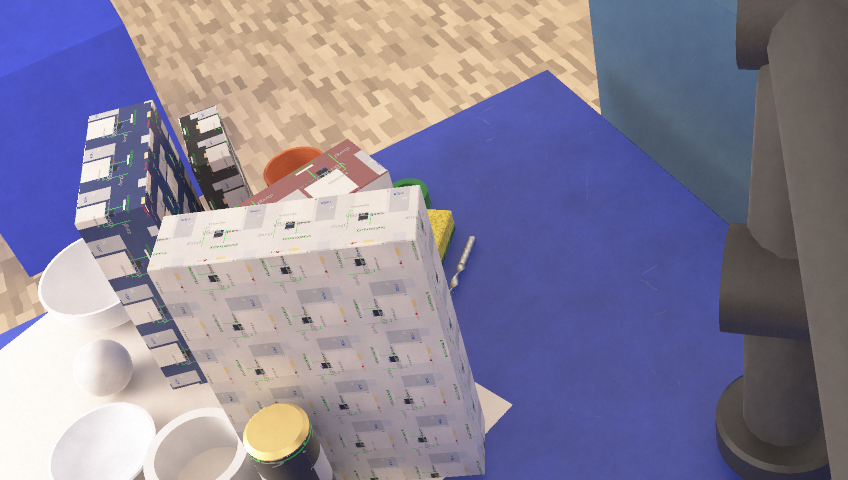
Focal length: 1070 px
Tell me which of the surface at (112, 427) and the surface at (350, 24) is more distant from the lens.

surface at (350, 24)

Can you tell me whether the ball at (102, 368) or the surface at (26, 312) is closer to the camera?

ball at (102, 368)

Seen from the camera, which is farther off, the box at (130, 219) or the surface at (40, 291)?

surface at (40, 291)

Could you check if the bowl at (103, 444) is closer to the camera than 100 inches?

Yes

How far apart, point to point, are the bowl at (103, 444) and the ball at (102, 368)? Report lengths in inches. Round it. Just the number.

3

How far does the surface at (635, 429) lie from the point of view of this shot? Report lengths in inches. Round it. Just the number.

36

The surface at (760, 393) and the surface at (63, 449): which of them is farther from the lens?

surface at (63, 449)

